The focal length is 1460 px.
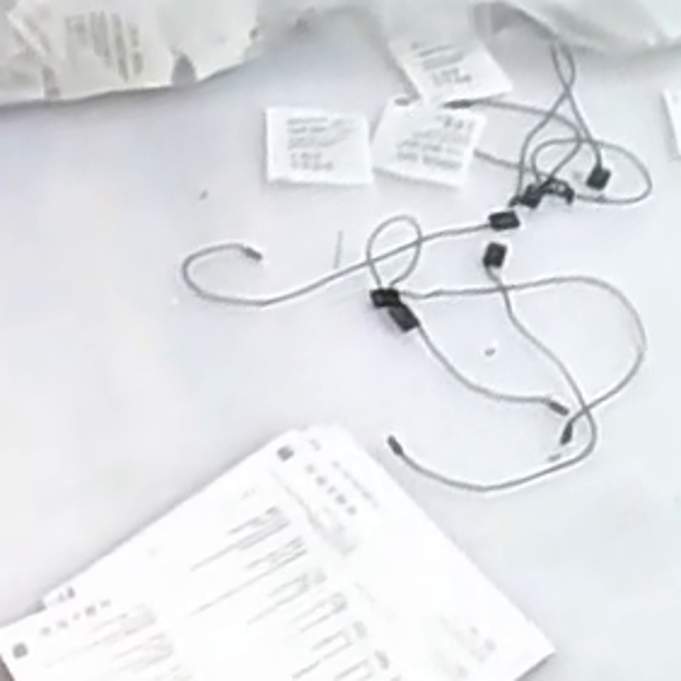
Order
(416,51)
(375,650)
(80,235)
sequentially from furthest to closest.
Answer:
(416,51) → (80,235) → (375,650)

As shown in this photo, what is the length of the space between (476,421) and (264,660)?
4.86 inches

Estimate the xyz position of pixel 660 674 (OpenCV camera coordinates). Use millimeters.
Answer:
(96, 101, 450)

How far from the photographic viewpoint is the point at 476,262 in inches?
21.84

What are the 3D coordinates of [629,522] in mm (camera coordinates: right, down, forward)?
(93, 59, 482)

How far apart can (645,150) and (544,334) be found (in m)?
0.115

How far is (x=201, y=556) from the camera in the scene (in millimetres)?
450

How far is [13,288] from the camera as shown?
0.528 metres

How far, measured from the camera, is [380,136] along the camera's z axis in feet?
1.936

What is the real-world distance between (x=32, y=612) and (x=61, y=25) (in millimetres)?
248

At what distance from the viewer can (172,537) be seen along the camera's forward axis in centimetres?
45.5

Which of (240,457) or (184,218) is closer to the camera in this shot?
(240,457)

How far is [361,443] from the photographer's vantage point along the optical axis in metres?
0.489

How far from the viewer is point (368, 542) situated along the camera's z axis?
1.519ft

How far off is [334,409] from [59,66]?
19.0 centimetres

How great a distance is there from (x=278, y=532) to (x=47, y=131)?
0.209 m

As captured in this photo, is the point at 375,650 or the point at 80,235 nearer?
the point at 375,650

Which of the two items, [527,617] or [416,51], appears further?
[416,51]

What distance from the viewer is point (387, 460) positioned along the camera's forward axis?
0.488m

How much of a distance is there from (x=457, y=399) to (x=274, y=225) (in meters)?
0.100

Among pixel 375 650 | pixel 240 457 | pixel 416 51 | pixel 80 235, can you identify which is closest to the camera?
pixel 375 650

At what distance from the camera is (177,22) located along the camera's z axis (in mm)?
584

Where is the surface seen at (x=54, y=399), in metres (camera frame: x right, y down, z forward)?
(-0.097, 0.020, 0.490)
